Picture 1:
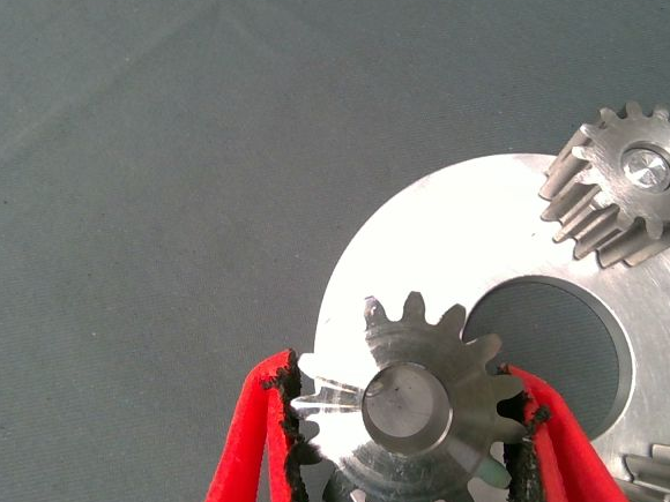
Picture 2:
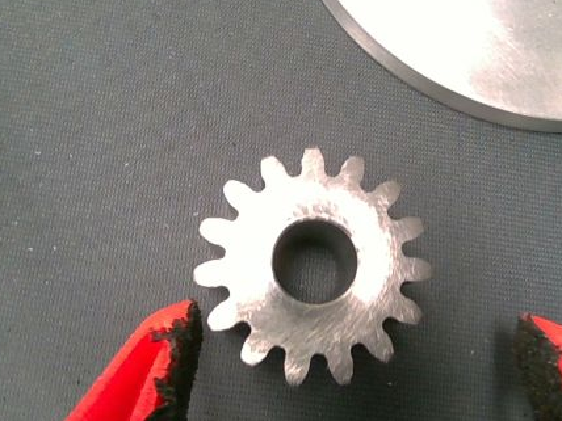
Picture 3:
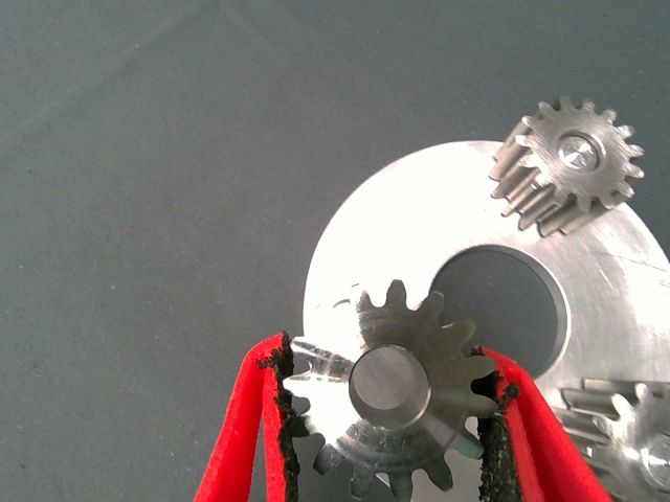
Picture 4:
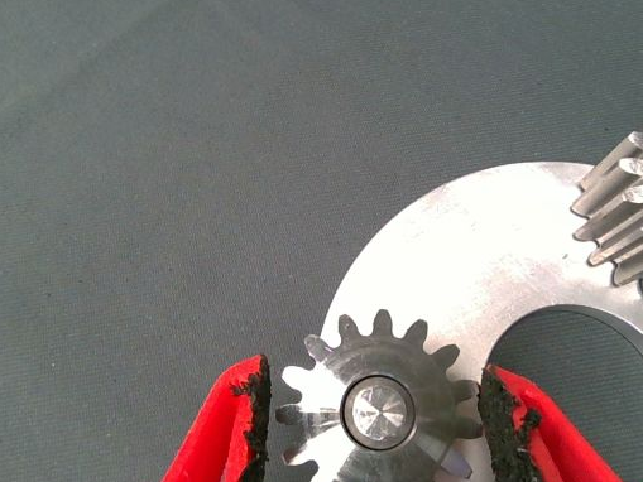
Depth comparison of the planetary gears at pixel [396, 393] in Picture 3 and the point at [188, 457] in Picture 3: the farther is the point at [188, 457] in Picture 3.
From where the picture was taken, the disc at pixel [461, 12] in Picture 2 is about 0.119 m away.
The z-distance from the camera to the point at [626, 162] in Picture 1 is 0.114 m.
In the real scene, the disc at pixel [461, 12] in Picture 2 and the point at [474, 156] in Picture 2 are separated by 0.035 m, point to point.
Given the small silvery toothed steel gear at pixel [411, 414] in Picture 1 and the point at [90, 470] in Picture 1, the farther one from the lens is the point at [90, 470] in Picture 1.
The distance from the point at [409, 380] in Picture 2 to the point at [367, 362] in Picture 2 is 0.010 m.
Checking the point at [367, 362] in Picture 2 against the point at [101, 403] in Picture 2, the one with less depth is the point at [101, 403] in Picture 2.
